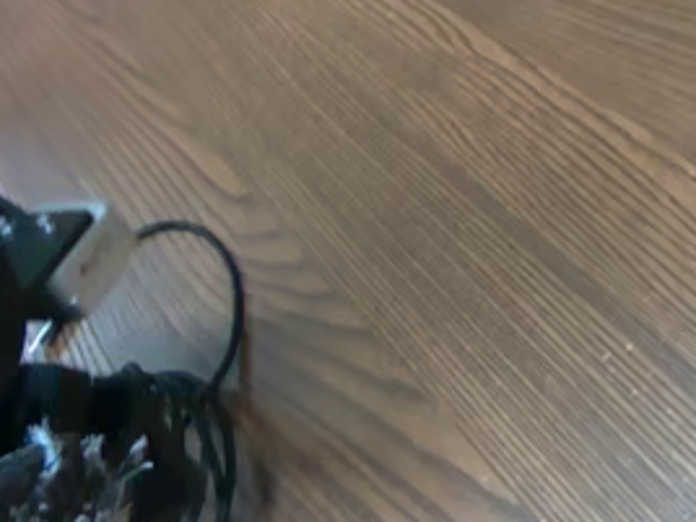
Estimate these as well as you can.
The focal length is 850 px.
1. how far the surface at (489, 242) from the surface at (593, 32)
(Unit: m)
0.13 m or so.
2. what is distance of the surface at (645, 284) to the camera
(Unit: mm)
It's 364 mm away.
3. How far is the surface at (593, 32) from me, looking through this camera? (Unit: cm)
Around 44 cm.
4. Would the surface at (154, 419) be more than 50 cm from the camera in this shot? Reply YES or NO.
NO
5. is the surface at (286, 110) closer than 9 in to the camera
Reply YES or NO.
NO
